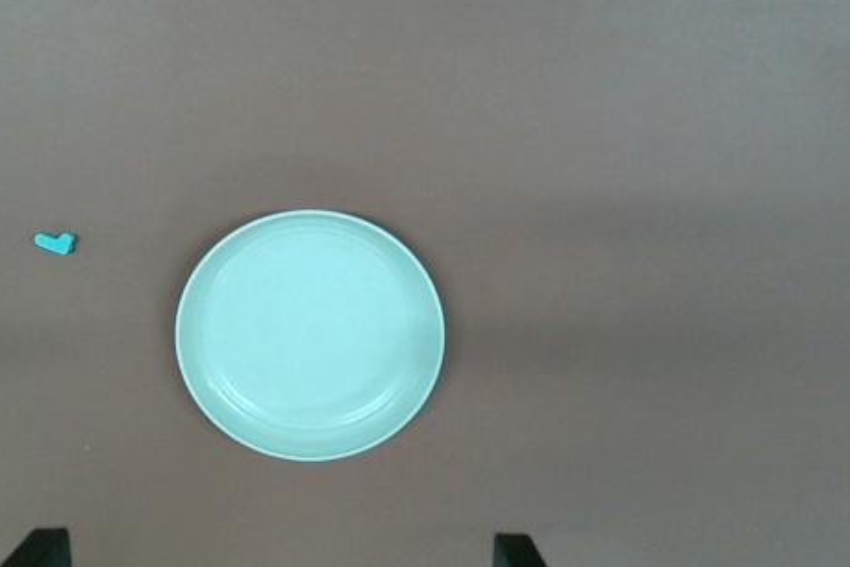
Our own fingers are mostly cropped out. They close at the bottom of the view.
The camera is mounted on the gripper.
Q1. In this image, is the green plate @ (308, 334) less than 20 cm from the tips of the fingers? (yes/no)
A1. no

